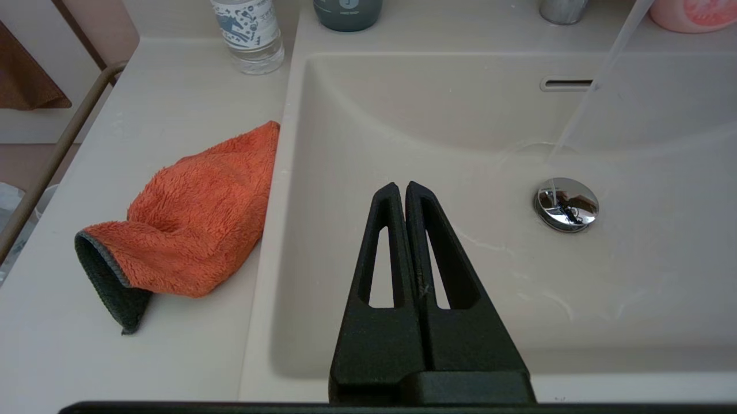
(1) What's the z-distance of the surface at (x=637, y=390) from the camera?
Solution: I'd say 22.6 cm.
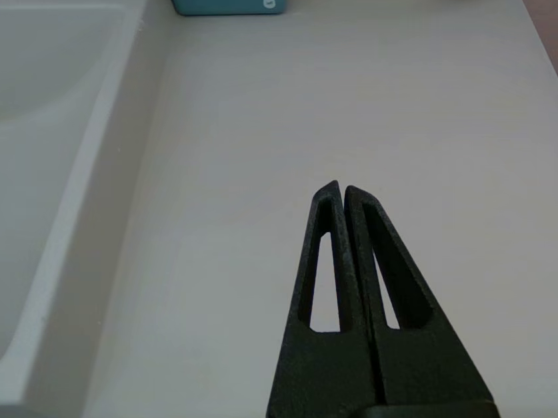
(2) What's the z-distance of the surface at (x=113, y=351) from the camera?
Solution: I'd say 28.9 cm.
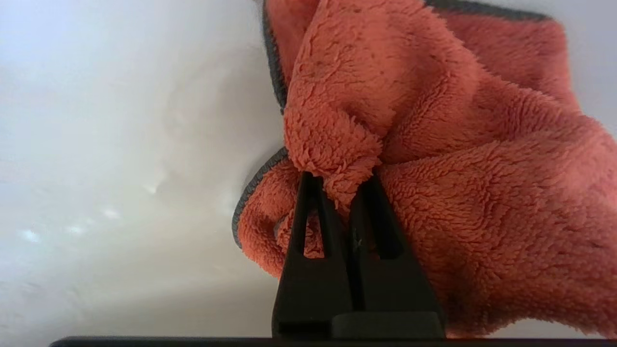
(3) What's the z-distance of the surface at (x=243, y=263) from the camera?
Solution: I'd say 16.0 cm.
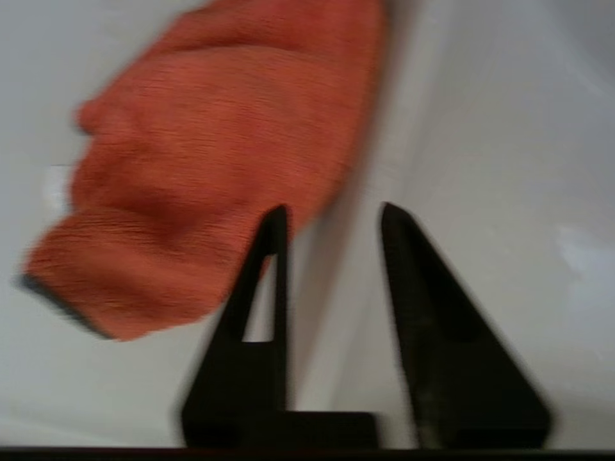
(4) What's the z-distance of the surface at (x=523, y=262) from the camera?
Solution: I'd say 30.6 cm.
